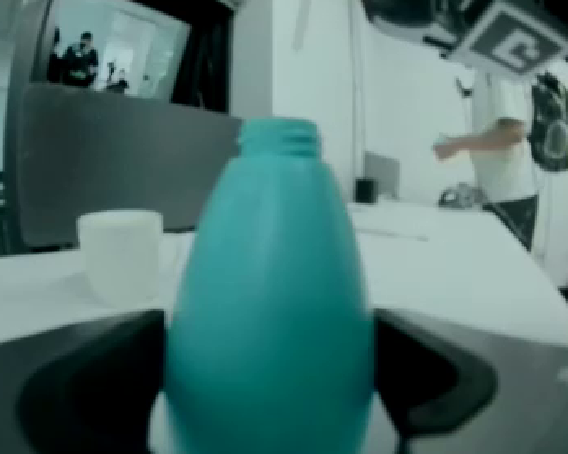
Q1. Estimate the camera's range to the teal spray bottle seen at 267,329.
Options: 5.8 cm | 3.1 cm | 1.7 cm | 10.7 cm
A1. 5.8 cm

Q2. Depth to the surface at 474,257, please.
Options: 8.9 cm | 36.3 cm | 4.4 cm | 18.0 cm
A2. 36.3 cm

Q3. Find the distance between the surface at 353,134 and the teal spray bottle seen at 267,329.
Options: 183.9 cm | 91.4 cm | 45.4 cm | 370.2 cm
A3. 183.9 cm

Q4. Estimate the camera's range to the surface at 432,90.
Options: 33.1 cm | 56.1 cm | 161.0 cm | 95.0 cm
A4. 161.0 cm

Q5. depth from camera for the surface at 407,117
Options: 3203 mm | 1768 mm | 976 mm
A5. 1768 mm

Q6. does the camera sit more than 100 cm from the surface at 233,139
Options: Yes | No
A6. No

